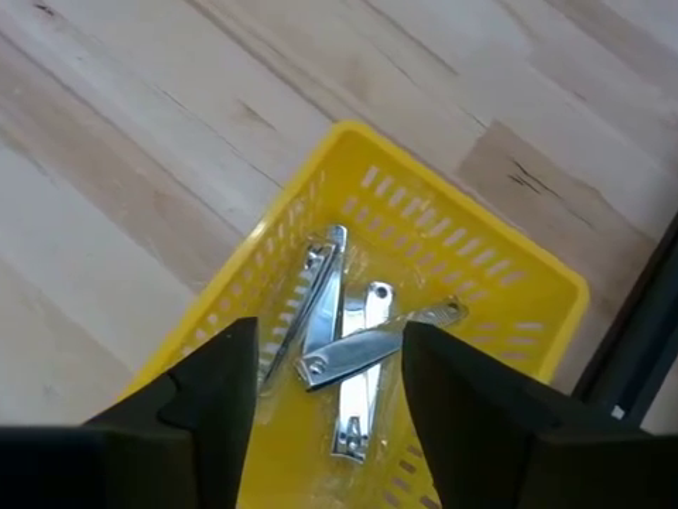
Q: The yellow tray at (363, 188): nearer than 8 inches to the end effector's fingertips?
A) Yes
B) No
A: A
